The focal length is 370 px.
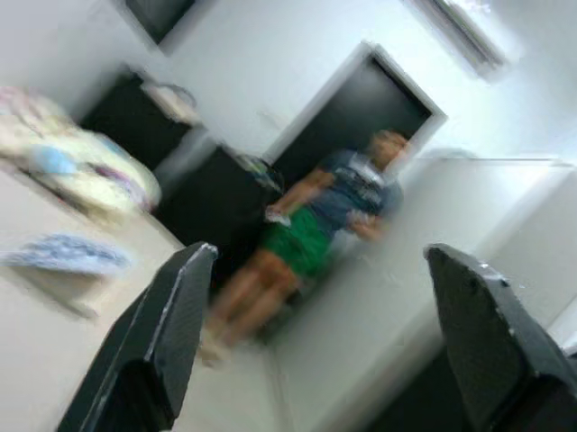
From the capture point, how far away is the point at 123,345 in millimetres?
69

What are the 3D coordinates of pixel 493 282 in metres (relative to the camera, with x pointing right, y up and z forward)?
(0.047, -0.015, 0.084)

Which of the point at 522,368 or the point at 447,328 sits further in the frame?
the point at 447,328

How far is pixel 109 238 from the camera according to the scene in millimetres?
994

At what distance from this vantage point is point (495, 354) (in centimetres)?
7.6

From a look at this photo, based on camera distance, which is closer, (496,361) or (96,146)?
(496,361)

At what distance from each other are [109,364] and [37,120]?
1.272 metres

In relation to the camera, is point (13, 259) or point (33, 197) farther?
point (33, 197)

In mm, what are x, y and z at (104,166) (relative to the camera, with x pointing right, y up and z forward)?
(-573, 153, 1105)

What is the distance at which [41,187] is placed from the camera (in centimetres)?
94.1

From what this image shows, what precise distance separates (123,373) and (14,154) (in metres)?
1.129

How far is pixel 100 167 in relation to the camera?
109.7cm

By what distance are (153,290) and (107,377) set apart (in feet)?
0.069

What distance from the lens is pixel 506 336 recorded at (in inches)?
2.87

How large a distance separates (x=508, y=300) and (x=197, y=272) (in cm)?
7.6

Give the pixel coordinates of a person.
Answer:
(334, 216)

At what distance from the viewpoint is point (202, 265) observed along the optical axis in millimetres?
103

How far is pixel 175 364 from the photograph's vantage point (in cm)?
8.0
